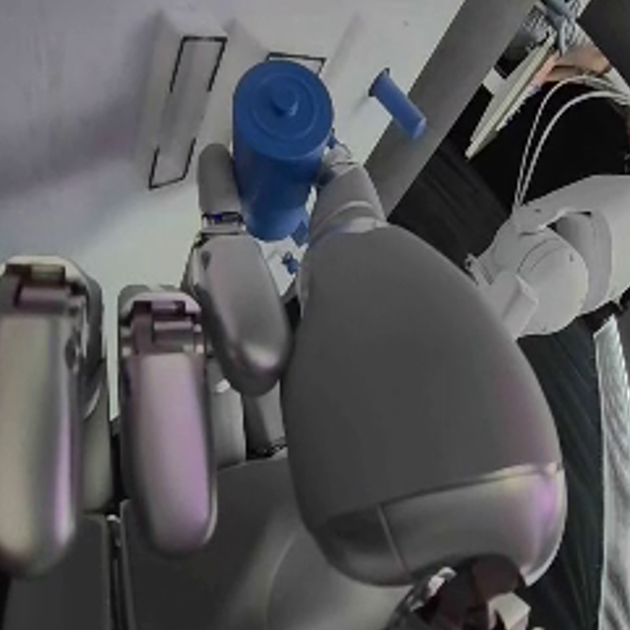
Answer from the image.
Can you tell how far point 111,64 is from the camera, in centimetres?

8.4 centimetres

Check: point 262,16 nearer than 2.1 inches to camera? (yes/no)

no

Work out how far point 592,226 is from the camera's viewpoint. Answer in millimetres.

298 millimetres

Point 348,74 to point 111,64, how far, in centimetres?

14.6 centimetres

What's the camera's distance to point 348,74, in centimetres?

18.9 centimetres

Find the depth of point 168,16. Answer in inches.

3.4 inches

